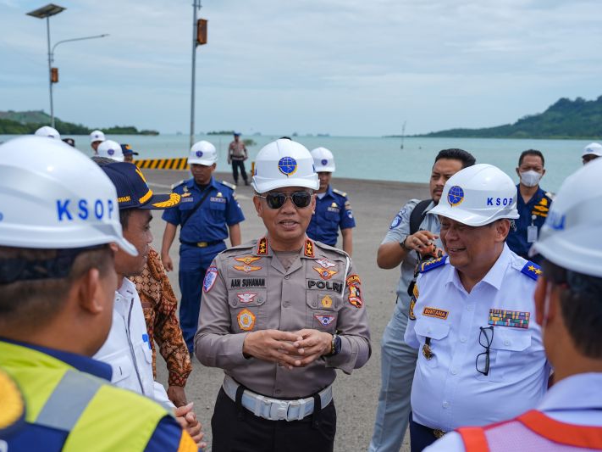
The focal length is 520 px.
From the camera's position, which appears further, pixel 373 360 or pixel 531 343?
pixel 373 360

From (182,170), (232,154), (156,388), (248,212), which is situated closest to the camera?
(156,388)

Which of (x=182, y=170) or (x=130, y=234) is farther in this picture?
(x=182, y=170)

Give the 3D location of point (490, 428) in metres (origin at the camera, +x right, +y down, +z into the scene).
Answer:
(0.41, 0.44, 1.12)

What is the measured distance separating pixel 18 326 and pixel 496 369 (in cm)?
196

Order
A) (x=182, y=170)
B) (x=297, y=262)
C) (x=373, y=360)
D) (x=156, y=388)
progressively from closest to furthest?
(x=156, y=388) → (x=297, y=262) → (x=373, y=360) → (x=182, y=170)

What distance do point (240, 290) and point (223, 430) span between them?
2.33ft

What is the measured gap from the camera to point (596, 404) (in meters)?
1.03

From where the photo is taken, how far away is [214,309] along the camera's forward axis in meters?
2.64

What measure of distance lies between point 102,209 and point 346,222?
226 inches

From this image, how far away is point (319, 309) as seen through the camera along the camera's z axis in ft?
8.66

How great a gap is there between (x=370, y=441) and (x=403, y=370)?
867mm

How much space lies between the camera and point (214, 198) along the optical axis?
21.6 ft

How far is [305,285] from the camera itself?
266 centimetres

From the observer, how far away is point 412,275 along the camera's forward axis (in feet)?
12.7

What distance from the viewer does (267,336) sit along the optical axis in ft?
7.74

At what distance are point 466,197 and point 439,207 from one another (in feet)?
0.52

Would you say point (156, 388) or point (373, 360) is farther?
point (373, 360)

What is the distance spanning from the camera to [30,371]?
112cm

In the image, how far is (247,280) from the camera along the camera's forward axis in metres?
2.65

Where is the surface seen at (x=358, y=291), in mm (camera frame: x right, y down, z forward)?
(308, 349, 2781)

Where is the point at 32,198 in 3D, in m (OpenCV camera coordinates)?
(-0.59, -0.06, 1.14)

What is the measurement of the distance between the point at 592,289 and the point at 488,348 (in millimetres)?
1421
